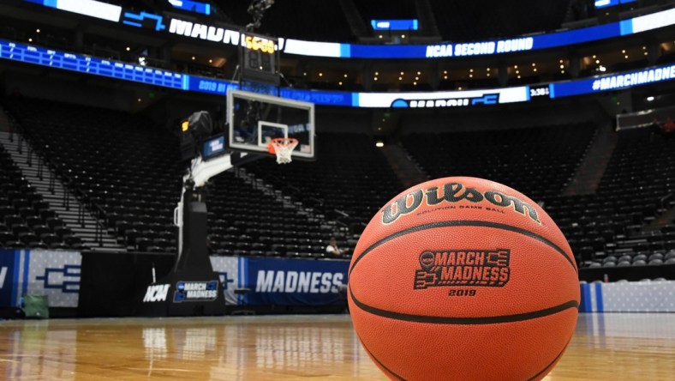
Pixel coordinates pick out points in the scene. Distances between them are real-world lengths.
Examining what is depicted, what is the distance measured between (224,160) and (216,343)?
7291 mm

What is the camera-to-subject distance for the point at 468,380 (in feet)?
6.39

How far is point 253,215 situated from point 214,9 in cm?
1048

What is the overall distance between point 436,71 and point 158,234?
1546 centimetres

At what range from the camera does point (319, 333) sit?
6.52 metres

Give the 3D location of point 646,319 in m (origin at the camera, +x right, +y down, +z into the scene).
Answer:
(4.44, 1.85, 9.66)

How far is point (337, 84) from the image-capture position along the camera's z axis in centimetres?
2656

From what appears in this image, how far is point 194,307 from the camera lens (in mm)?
11891

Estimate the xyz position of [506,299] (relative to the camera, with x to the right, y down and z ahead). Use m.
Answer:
(0.49, 0.32, 1.96)

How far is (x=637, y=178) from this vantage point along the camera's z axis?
20828 millimetres

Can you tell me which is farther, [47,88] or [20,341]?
[47,88]

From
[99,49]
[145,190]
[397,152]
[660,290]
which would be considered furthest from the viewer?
[397,152]

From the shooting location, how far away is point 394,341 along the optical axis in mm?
2064

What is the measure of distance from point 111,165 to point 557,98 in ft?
51.5

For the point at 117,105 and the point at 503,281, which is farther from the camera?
the point at 117,105

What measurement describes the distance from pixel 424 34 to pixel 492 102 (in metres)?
4.88

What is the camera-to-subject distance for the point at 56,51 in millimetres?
19453

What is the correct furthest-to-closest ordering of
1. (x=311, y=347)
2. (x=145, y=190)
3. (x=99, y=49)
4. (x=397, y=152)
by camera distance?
1. (x=397, y=152)
2. (x=99, y=49)
3. (x=145, y=190)
4. (x=311, y=347)

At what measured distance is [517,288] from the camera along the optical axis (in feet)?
6.52

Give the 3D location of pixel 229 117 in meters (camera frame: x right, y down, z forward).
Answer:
(-1.88, -1.26, 11.74)

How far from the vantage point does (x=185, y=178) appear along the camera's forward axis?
41.4ft

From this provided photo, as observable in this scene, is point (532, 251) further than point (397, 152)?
No

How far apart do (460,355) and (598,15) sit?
26586 millimetres
